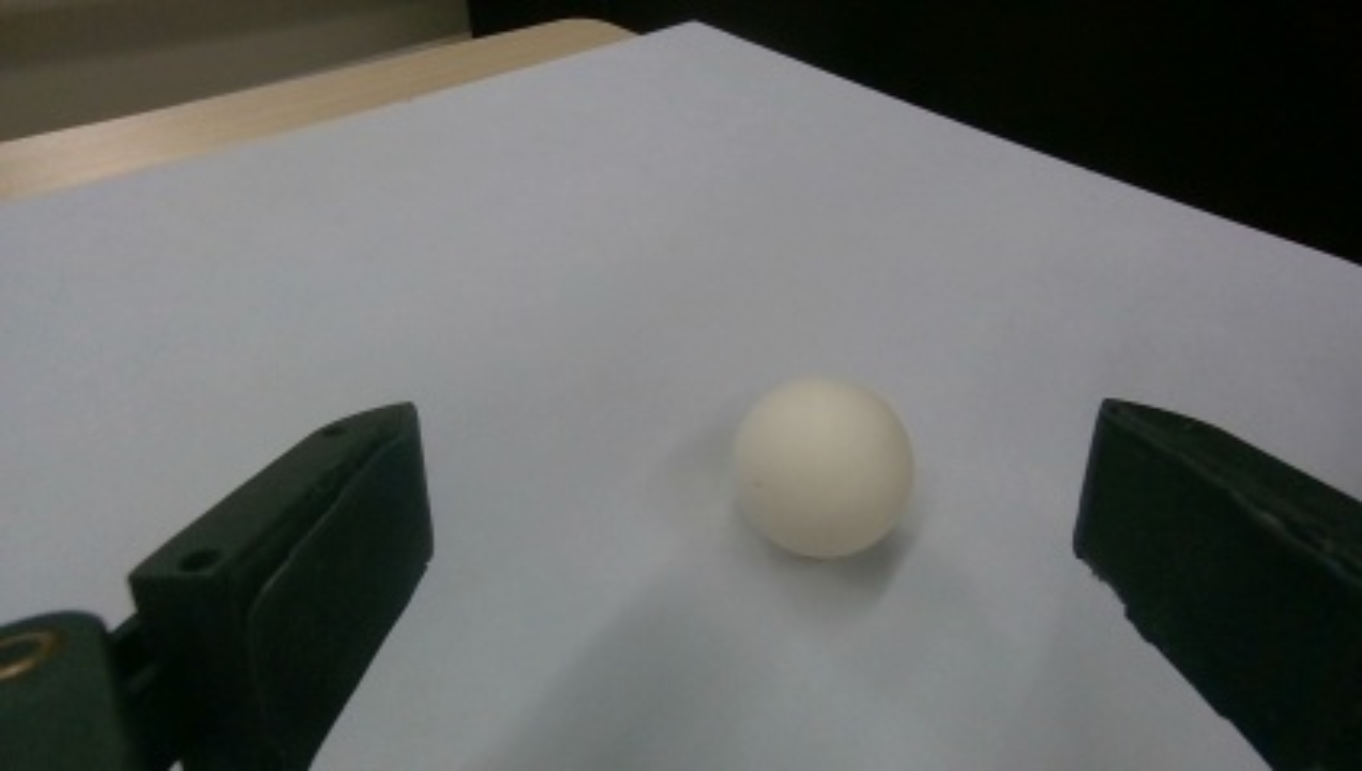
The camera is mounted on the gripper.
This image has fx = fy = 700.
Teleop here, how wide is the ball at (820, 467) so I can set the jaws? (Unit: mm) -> 38 millimetres
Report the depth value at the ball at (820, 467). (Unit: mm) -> 142 millimetres
